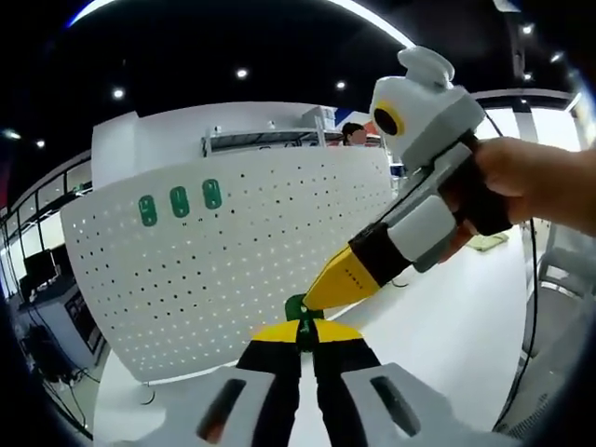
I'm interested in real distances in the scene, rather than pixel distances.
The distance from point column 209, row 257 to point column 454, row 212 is 0.30 m.
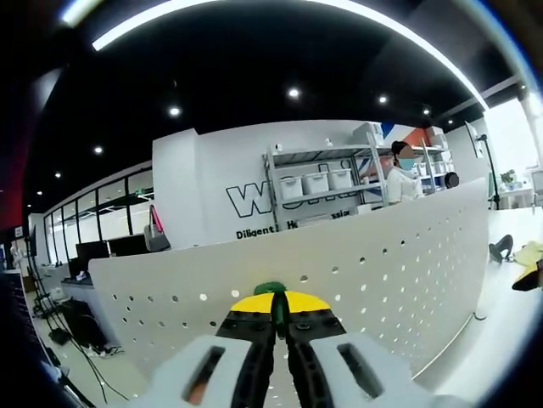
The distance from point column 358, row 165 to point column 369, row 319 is 3.09 m.
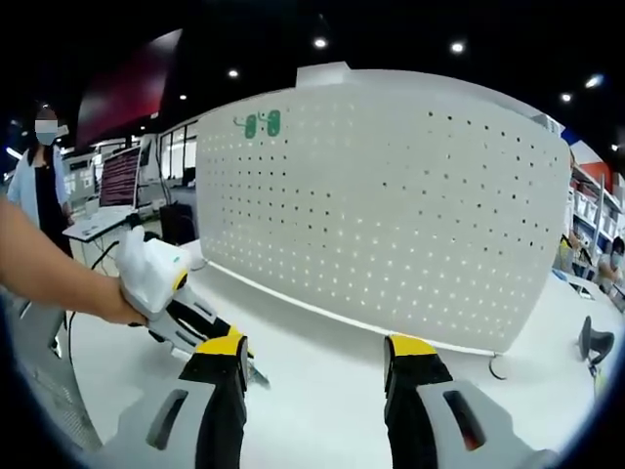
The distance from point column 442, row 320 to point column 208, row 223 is 0.51 m.
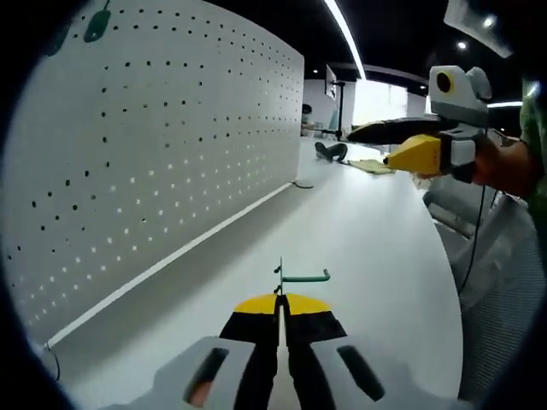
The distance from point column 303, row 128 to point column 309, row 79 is 4.18 m.
